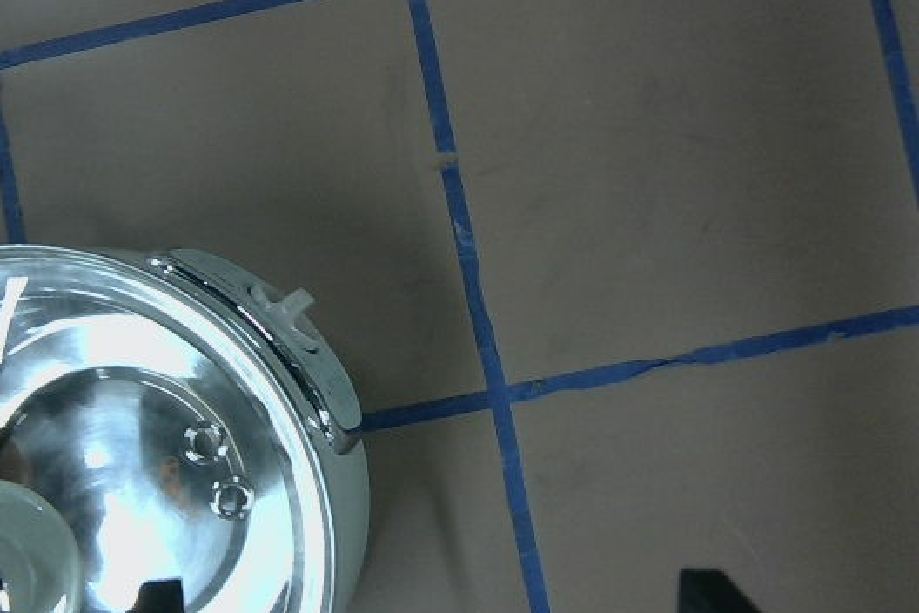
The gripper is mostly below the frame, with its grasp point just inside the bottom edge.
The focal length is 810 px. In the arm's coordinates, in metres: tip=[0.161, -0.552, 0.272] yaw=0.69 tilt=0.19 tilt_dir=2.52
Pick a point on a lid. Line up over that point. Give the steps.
Lid: at (127, 406)
Where the gripper would land: (416, 443)
Offset right in the image ≈ -0.142 m
Offset up in the image ≈ 0.025 m
Image right, in the arm's axes = (cos(yaw), sin(yaw)) = (cos(0.69), sin(0.69)) = (0.771, 0.637)
Image up, in the arm's axes = (-sin(yaw), cos(yaw)) = (-0.637, 0.771)
Move = offset right × image right + offset up × image up = -0.142 × (0.771, 0.637) + 0.025 × (-0.637, 0.771) = (-0.125, -0.071) m
Target = tip + move = (0.161, -0.552) + (-0.125, -0.071) = (0.036, -0.623) m
Distance to move = √((-0.125)² + (-0.071)²) = 0.144 m
Lined up before the move (within 0.02 m)? 0.144 ≥ 0.02, so no
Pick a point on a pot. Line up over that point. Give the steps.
Pot: at (348, 491)
Where the gripper would land: (416, 443)
Offset right in the image ≈ -0.029 m
Offset up in the image ≈ -0.008 m
Image right, in the arm's axes = (cos(yaw), sin(yaw)) = (cos(0.69), sin(0.69)) = (0.771, 0.637)
Image up, in the arm's axes = (-sin(yaw), cos(yaw)) = (-0.637, 0.771)
Move = offset right × image right + offset up × image up = -0.029 × (0.771, 0.637) + (-0.008) × (-0.637, 0.771) = (-0.017, -0.025) m
Target = tip + move = (0.161, -0.552) + (-0.017, -0.025) = (0.144, -0.577) m
Distance to move = √((-0.017)² + (-0.025)²) = 0.030 m
Lined up before the move (within 0.02 m)? 0.030 ≥ 0.02, so no
